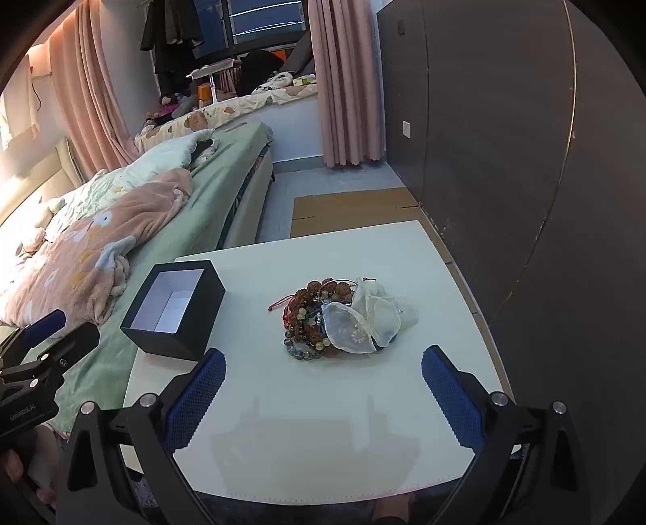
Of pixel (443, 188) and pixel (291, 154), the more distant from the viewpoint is pixel (291, 154).
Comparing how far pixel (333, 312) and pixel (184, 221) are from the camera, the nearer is pixel (333, 312).
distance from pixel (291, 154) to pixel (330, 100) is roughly 21.1 inches
